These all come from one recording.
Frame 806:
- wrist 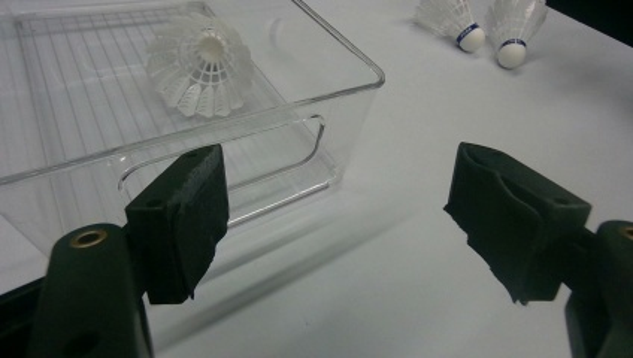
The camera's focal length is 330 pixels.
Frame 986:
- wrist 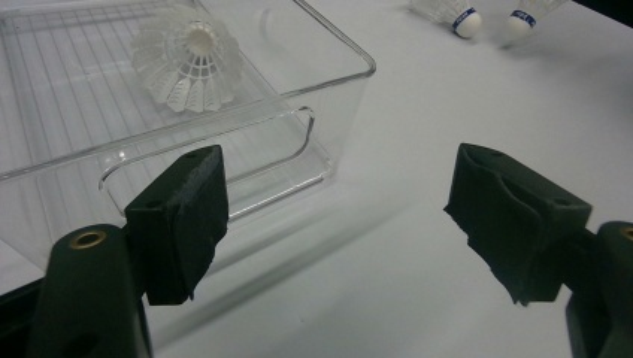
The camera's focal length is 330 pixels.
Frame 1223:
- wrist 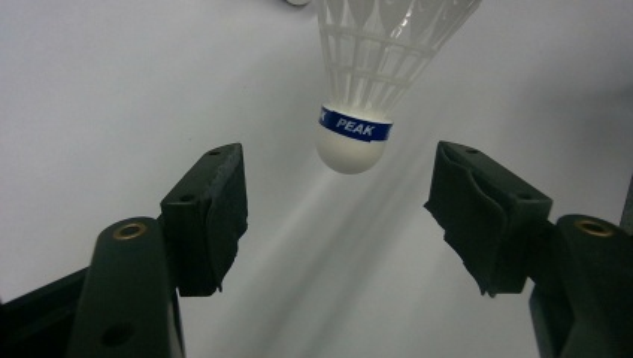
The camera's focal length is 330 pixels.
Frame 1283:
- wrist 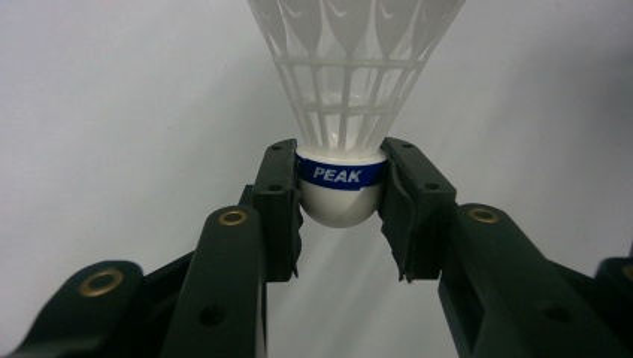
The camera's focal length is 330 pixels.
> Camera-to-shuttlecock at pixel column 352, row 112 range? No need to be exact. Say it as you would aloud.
nine centimetres
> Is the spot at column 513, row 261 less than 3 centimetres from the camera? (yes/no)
no
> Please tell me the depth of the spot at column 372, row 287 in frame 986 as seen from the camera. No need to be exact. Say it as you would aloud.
sixteen centimetres
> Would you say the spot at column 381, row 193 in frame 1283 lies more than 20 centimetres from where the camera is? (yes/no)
no
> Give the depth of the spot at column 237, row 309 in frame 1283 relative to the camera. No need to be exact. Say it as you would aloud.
five centimetres
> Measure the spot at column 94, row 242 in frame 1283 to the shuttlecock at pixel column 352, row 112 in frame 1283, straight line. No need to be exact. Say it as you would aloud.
thirteen centimetres
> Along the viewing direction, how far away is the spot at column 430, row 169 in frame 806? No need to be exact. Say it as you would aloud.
twenty-three centimetres
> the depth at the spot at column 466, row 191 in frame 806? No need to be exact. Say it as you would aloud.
nine centimetres
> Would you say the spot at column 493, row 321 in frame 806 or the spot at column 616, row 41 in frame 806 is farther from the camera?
the spot at column 616, row 41 in frame 806
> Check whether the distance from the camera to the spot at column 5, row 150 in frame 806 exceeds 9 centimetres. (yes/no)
yes
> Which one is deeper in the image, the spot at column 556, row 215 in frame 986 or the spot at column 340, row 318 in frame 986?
the spot at column 340, row 318 in frame 986
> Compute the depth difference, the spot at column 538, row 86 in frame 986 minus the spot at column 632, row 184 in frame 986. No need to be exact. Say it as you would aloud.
seven centimetres
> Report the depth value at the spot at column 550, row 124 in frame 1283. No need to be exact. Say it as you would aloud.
eighteen centimetres
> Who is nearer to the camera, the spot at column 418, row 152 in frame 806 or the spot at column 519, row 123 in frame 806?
the spot at column 418, row 152 in frame 806
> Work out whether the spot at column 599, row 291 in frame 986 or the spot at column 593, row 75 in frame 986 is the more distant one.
the spot at column 593, row 75 in frame 986
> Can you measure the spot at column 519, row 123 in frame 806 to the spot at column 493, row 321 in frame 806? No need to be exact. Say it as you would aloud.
twenty centimetres
